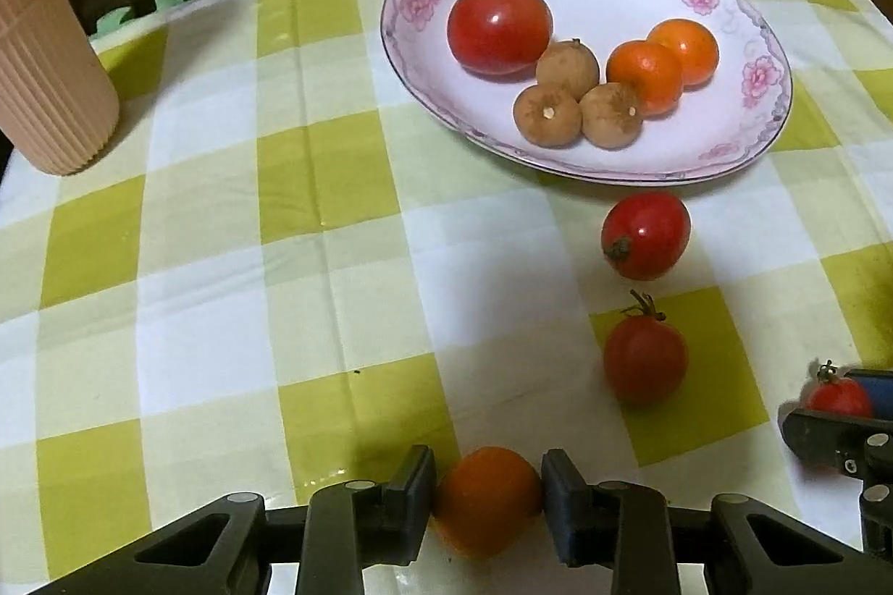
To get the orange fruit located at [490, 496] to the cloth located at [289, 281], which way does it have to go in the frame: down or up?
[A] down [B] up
[B] up
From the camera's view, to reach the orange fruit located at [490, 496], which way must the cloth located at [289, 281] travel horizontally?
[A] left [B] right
[B] right
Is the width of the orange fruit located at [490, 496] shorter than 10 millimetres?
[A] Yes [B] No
[B] No
